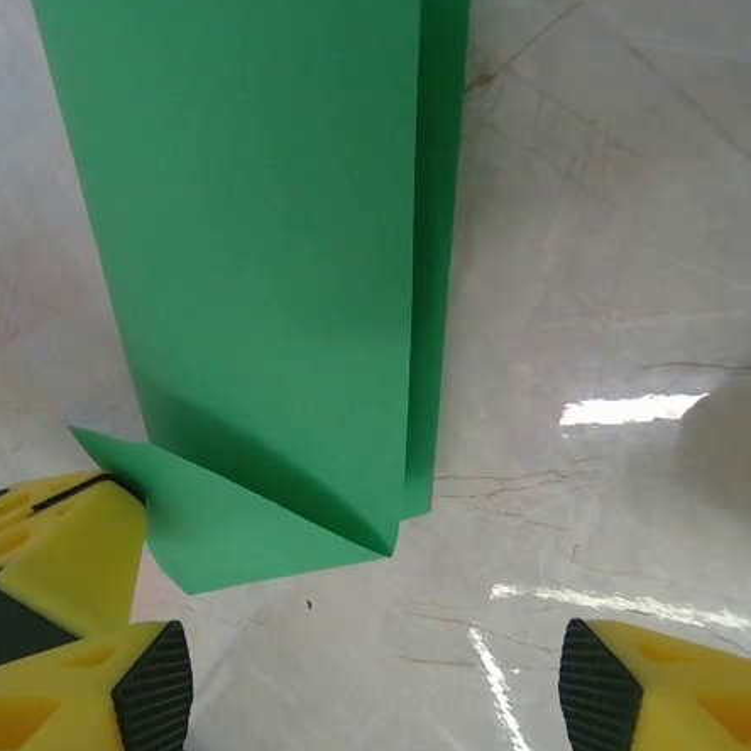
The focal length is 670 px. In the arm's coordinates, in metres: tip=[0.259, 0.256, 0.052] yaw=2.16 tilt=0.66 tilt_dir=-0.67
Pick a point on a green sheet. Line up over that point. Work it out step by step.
Green sheet: pixel (264, 154)
Spot straight below the gripper: (513, 481)
Error right in the picture ≈ -0.048 m
Error up in the picture ≈ 0.052 m
Picture right, in the arm's axes = (cos(yaw), sin(yaw)) = (cos(2.16), sin(2.16)) = (-0.556, 0.831)
Picture up, in the arm's axes = (-sin(yaw), cos(yaw)) = (-0.831, -0.556)
Move = error right × picture right + error up × picture up = -0.048 × (-0.556, 0.831) + 0.052 × (-0.831, -0.556) = (-0.017, -0.069) m
New position = tip + move = (0.259, 0.256) + (-0.017, -0.069) = (0.242, 0.187) m
Distance to move = √((-0.017)² + (-0.069)²) = 0.071 m
Lined up to begin with (within 0.02 m)? 0.071 ≥ 0.02, so no
